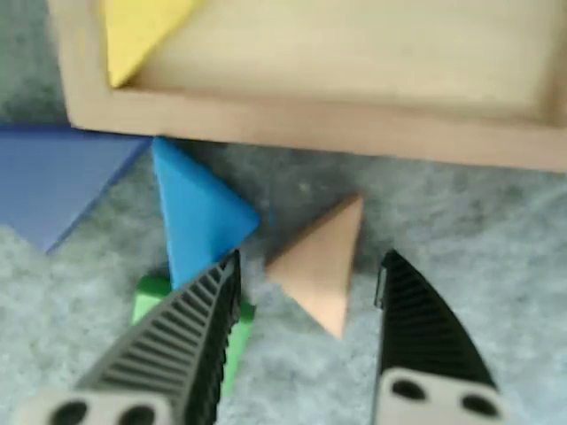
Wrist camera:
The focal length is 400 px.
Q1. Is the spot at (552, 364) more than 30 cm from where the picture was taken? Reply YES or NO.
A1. NO

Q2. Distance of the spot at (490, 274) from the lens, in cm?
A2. 11.7 cm

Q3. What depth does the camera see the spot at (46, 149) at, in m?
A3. 0.093 m

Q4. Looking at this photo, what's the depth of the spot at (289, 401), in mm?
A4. 139 mm

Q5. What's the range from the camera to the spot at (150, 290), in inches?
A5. 4.4 in

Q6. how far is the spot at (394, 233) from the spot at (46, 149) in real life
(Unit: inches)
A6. 3.5 in

